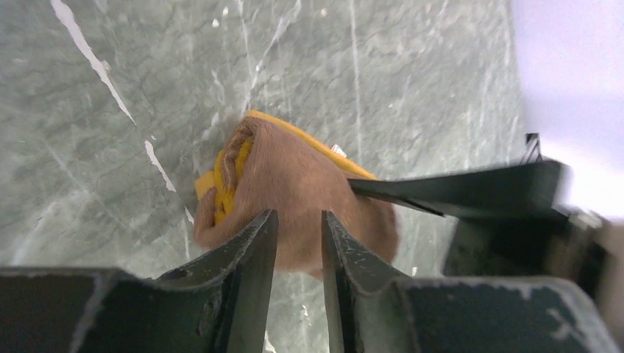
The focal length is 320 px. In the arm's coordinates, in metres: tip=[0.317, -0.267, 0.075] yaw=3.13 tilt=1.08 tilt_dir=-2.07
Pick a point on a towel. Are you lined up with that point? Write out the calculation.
Towel: pixel (280, 172)
Spot straight below the gripper: (284, 213)
Error right in the image ≈ 0.000 m
Error up in the image ≈ 0.021 m
Image right, in the arm's axes = (cos(yaw), sin(yaw)) = (cos(3.13), sin(3.13)) = (-1.000, 0.012)
Image up, in the arm's axes = (-sin(yaw), cos(yaw)) = (-0.012, -1.000)
Move = error right × image right + error up × image up = 0.000 × (-1.000, 0.012) + 0.021 × (-0.012, -1.000) = (0.000, -0.021) m
Goal = tip + move = (0.317, -0.267) + (0.000, -0.021) = (0.317, -0.288) m
Distance to move = √(0.000² + (-0.021)²) = 0.021 m
Lined up (within 0.02 m)? 0.021 ≥ 0.02, so no
